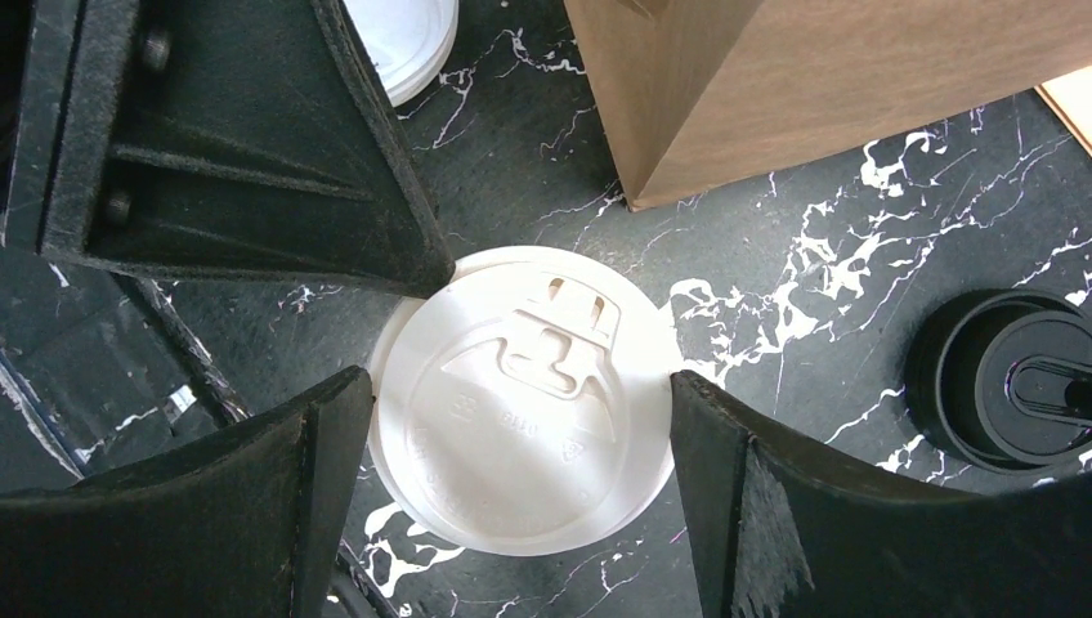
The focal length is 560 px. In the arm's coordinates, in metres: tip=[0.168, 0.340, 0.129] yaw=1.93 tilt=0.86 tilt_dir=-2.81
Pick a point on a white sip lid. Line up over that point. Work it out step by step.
White sip lid: at (524, 366)
Spot straight below the gripper: (517, 380)
Offset right in the picture ≈ 0.003 m
Offset up in the picture ≈ 0.004 m
Picture right, in the arm's axes = (cos(yaw), sin(yaw)) = (cos(1.93), sin(1.93)) = (-0.352, 0.936)
Picture up, in the arm's axes = (-sin(yaw), cos(yaw)) = (-0.936, -0.352)
Move = offset right × picture right + offset up × picture up = 0.003 × (-0.352, 0.936) + 0.004 × (-0.936, -0.352) = (-0.005, 0.001) m
New position = tip + move = (0.168, 0.340) + (-0.005, 0.001) = (0.163, 0.341) m
Distance to move = √((-0.005)² + 0.001²) = 0.005 m
Lined up before the move (within 0.02 m)? 0.005 < 0.02, so yes
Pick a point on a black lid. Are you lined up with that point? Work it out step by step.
Black lid: at (998, 363)
Spot straight below the gripper: (517, 380)
Offset right in the picture ≈ 0.216 m
Offset up in the picture ≈ -0.008 m, after correcting for the viewing angle (in raw pixels, the point is above the landing spot)
Picture right, in the arm's axes = (cos(yaw), sin(yaw)) = (cos(1.93), sin(1.93)) = (-0.352, 0.936)
Picture up, in the arm's axes = (-sin(yaw), cos(yaw)) = (-0.936, -0.352)
Move = offset right × picture right + offset up × picture up = 0.216 × (-0.352, 0.936) + (-0.008) × (-0.936, -0.352) = (-0.069, 0.205) m
New position = tip + move = (0.168, 0.340) + (-0.069, 0.205) = (0.099, 0.545) m
Distance to move = √((-0.069)² + 0.205²) = 0.216 m
Lined up (within 0.02 m)? 0.216 ≥ 0.02, so no
